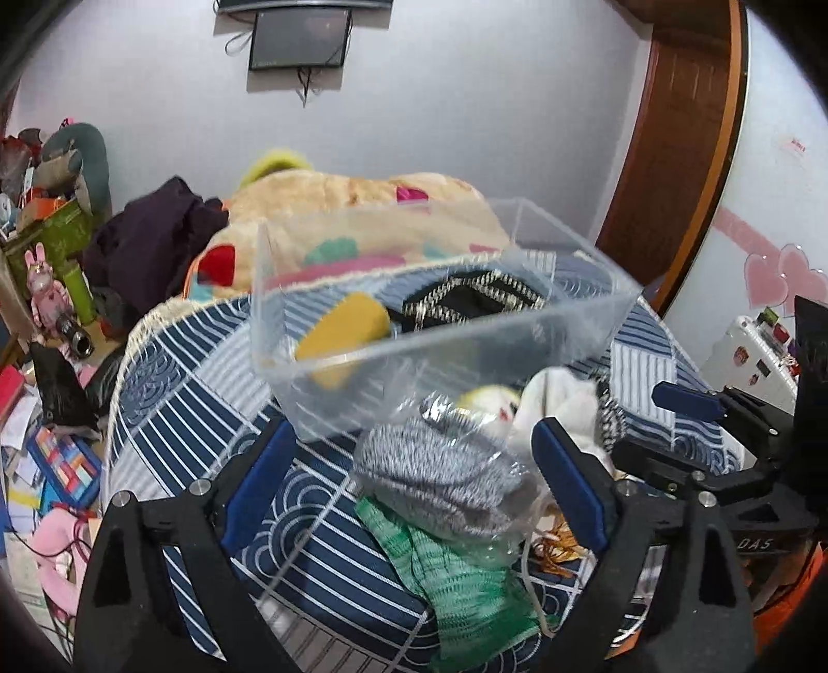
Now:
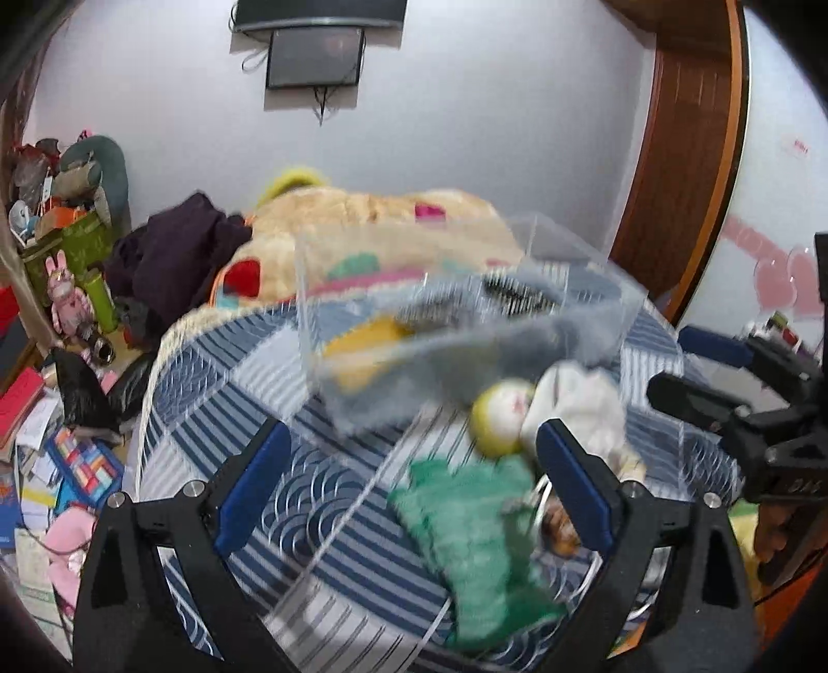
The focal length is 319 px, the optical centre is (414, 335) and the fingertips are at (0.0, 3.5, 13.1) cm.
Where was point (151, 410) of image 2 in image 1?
[117, 410]
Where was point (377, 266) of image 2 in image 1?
[355, 251]
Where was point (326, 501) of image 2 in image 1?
[289, 514]
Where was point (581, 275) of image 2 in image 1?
[569, 263]
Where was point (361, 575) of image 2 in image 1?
[328, 591]
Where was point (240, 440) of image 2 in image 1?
[204, 444]
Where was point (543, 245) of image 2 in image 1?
[529, 232]
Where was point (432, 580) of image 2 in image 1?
[408, 594]
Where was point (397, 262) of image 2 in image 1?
[376, 247]
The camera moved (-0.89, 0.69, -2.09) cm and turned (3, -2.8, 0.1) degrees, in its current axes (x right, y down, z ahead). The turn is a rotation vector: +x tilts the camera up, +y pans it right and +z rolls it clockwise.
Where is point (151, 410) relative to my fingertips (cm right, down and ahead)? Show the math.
Match in image 1: (117, 410)
Lens distortion: too large to triangulate
Estimated depth ≈ 19.9 cm
Right of the camera ≈ -22.8 cm
Down from the camera ≈ 6.5 cm
From the fingertips = (right, down, depth) − fingertips = (-22.8, 6.5, 19.9) − (0.0, 3.5, 13.1) = (-22.8, 3.0, 6.8) cm
Between the fingers? no
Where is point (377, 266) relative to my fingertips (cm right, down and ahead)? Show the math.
Match in image 1: (355, 251)
Lens distortion: too large to triangulate
Estimated depth ≈ 30.2 cm
Right of the camera = (x − centre x) × depth ÷ focal length = (377 − 414) × 30.2 ÷ 319 = -3.5 cm
Down from the camera = (y − centre y) × depth ÷ focal length = (266 − 335) × 30.2 ÷ 319 = -6.5 cm
From the fingertips = (right, down, depth) − fingertips = (-3.5, -6.5, 30.2) − (0.0, 3.5, 13.1) = (-3.5, -10.0, 17.1) cm
Between the fingers? no
